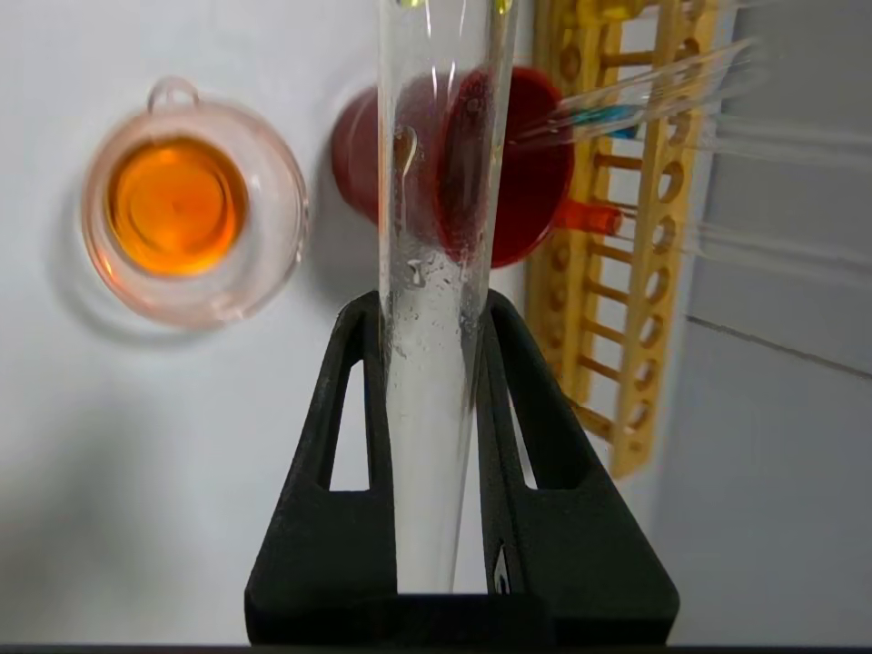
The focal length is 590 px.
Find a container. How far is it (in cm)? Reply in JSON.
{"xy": [182, 205], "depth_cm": 26.1}
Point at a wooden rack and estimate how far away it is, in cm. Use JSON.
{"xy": [636, 272], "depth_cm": 32.9}
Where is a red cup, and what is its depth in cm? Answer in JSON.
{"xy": [518, 164], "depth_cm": 27.9}
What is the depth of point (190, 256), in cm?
27.1
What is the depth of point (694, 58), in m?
0.290
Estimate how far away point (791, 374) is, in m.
0.486
